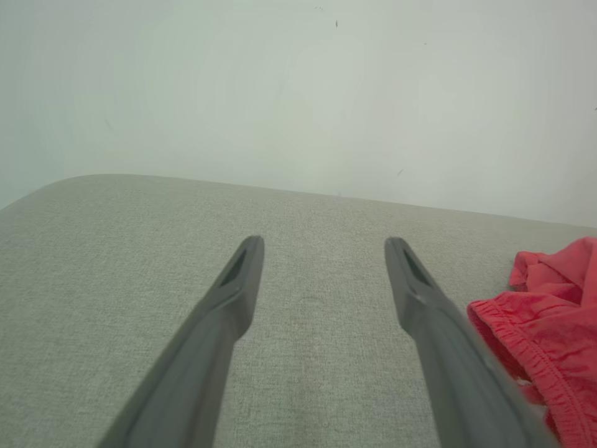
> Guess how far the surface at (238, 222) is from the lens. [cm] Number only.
34.9
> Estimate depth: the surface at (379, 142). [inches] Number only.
24.2
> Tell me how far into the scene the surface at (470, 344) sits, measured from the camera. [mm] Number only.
63
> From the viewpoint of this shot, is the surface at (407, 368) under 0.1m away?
No.
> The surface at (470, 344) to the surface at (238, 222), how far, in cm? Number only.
30.7
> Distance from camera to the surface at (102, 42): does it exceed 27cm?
Yes.
